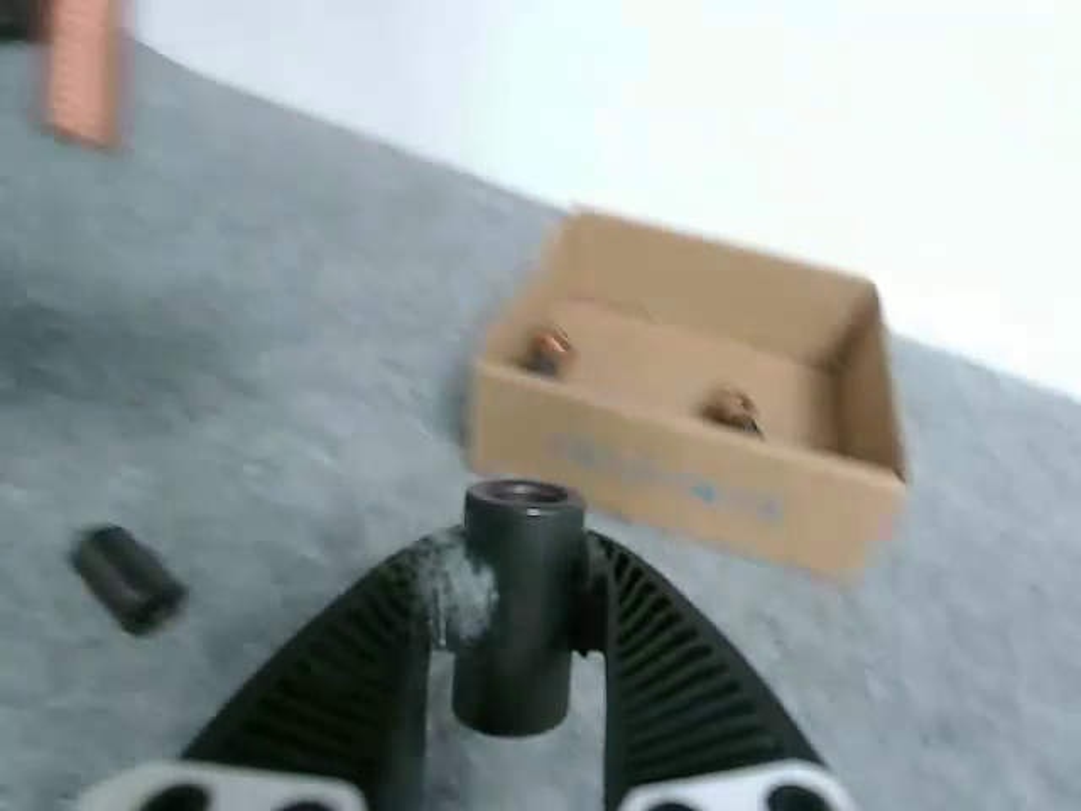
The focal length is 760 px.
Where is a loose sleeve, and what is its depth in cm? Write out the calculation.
Pixel: (127, 578)
Opposite edges: (84, 530), (166, 623)
Size in pixels = sqrt((166 - 84)^2 + (623 - 530)^2) = 124 px
True size: about 3.7 cm
Distance = focal length * true size / size in pixels = 760 * 3.7 / 124 = 22.7 cm
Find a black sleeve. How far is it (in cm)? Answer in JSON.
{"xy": [517, 661], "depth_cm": 11.7}
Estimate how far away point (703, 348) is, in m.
0.379
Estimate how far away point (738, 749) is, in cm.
8.1
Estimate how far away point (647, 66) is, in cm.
43.0
